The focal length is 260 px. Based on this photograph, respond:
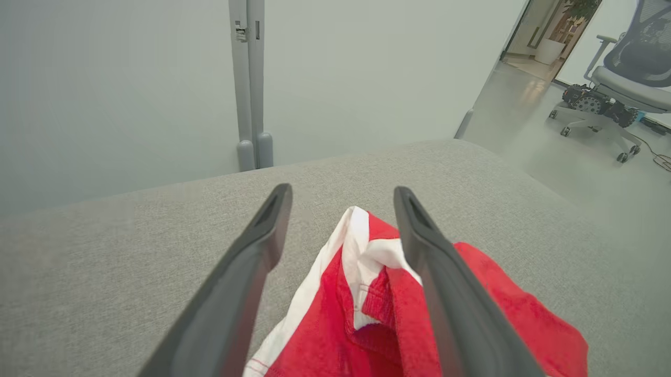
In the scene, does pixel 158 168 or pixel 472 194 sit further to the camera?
pixel 158 168

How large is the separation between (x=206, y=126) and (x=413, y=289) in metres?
0.533

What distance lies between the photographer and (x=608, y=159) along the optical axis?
151.9cm

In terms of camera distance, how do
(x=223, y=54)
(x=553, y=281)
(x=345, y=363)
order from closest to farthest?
(x=345, y=363) → (x=553, y=281) → (x=223, y=54)

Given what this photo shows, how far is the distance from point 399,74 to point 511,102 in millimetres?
1911

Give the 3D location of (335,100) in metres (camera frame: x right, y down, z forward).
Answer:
(0.002, -0.216, 0.686)

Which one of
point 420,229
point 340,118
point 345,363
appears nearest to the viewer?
point 420,229

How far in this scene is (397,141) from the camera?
0.943 metres

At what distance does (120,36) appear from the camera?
0.379 meters

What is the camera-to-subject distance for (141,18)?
38.0cm

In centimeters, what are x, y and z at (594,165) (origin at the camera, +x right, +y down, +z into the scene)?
(151.5, -8.9, 142.1)

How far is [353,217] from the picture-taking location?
0.787 ft

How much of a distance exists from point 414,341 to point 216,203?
0.237 m

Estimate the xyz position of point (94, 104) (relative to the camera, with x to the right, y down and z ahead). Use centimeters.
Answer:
(-40.6, -12.9, 41.3)

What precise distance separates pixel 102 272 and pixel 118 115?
1.201 feet

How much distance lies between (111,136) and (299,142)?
1.327 feet

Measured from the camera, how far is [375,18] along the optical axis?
59.2 cm

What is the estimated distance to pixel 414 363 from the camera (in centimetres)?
13.2

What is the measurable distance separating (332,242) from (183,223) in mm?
150

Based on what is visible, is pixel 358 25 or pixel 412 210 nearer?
pixel 412 210

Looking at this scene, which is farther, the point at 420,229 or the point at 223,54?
the point at 223,54

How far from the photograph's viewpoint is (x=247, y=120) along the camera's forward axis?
1.897 ft

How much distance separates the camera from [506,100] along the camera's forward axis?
2130 mm
